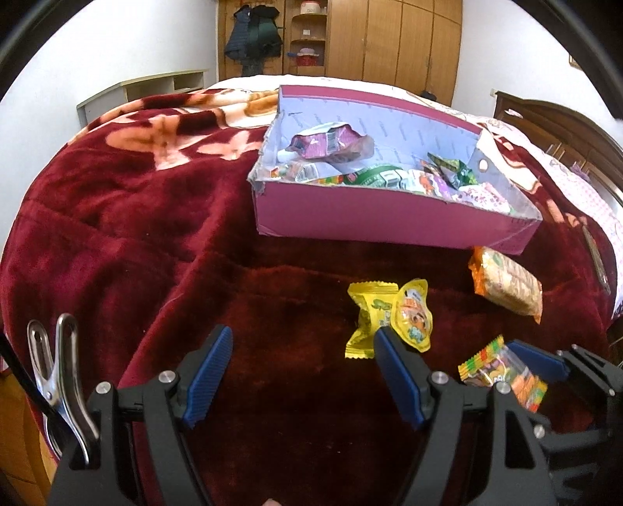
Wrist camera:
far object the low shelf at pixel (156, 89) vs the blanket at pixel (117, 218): the low shelf
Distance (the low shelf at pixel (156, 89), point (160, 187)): 63.9 inches
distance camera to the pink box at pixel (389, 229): 6.4 inches
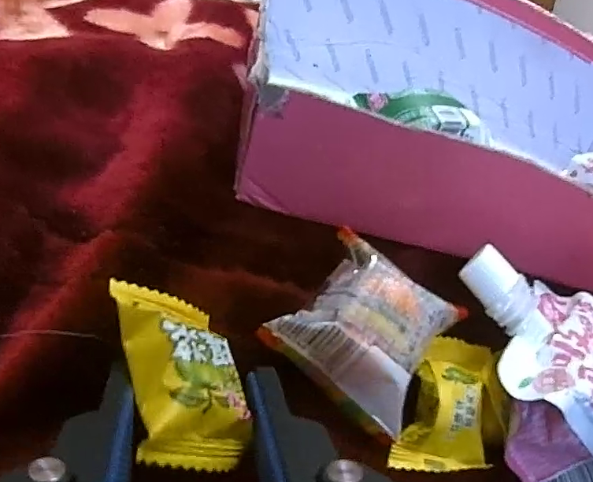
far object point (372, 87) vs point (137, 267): point (372, 87)
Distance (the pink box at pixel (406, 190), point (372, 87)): 6.6 inches
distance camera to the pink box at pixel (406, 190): 6.4 inches
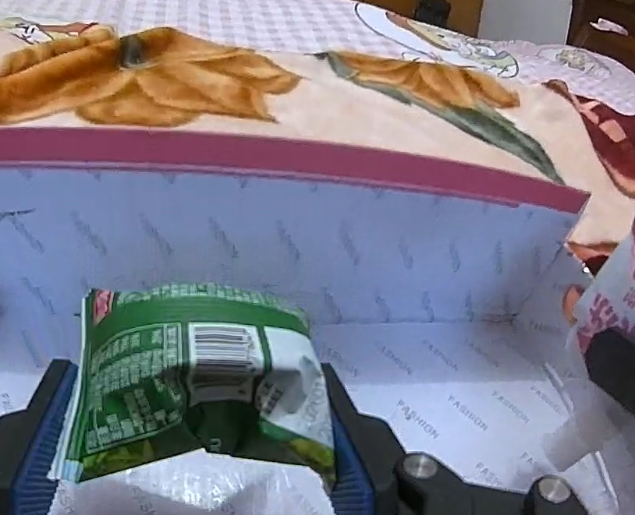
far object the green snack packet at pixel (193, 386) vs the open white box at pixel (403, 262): the open white box
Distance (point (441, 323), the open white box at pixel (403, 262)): 2.1 inches
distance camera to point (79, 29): 21.9 inches
